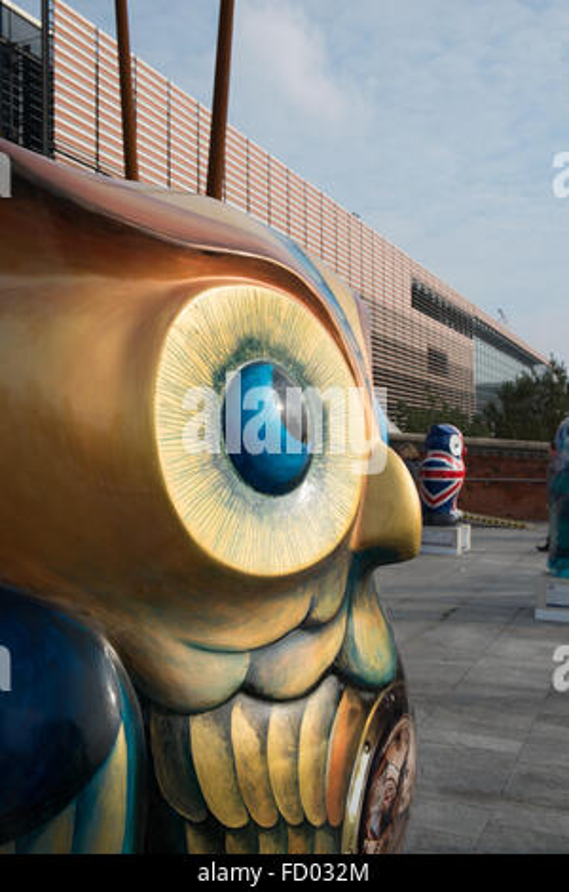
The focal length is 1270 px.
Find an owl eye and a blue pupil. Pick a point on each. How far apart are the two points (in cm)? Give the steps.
Owl eye: pixel (256, 429), depth ≈ 157.2 cm
Blue pupil: pixel (266, 429), depth ≈ 157.8 cm
Offset in the image plane ≈ 1.2 cm
Depth offset = 157.8 − 157.2 = 0.6 cm
Total distance = √(offset in the image plane² + depth offset²) = √(1.2² + 0.6²) = 1.3 cm
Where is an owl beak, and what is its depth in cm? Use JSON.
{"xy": [389, 513], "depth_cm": 179.5}
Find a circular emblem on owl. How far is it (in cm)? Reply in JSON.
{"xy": [382, 779], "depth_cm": 182.9}
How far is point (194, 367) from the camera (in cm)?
152.9
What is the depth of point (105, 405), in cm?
148.2
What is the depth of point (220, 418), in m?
1.558
